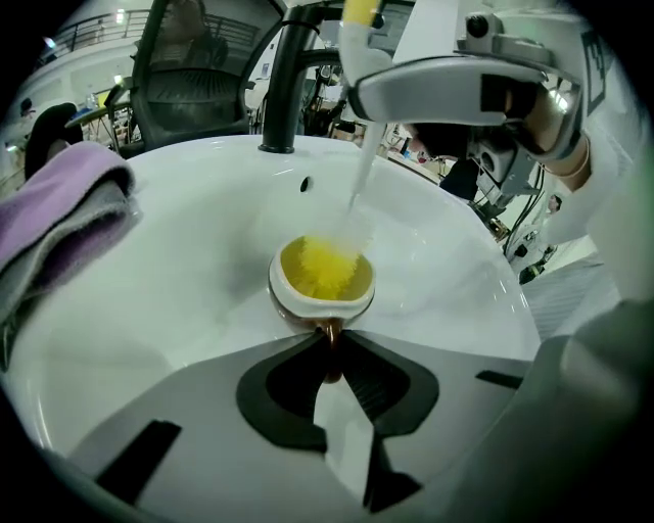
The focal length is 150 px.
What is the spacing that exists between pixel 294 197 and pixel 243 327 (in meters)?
0.15

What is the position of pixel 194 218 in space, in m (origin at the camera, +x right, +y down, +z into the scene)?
(-0.097, -0.029, 0.089)

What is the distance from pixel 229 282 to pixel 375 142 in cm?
16.9

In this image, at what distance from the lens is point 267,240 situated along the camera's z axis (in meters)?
0.16

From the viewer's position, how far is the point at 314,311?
0.11 meters

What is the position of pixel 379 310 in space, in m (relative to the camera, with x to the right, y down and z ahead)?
(0.066, 0.067, 0.187)

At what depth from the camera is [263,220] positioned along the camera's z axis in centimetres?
14.6

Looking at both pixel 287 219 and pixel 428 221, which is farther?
pixel 428 221

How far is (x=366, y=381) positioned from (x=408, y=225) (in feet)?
1.10

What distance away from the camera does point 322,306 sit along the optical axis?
0.10m

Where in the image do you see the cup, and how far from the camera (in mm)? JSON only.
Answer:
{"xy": [321, 306], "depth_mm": 105}

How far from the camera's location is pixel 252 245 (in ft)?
0.48

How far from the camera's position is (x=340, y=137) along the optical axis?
265.3 centimetres

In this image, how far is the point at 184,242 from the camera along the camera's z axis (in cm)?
9.0

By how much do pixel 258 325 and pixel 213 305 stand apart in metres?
0.05

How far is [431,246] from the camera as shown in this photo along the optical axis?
0.30 metres

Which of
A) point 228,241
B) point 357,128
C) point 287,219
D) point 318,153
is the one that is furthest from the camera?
point 357,128

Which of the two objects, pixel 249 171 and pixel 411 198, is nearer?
pixel 249 171
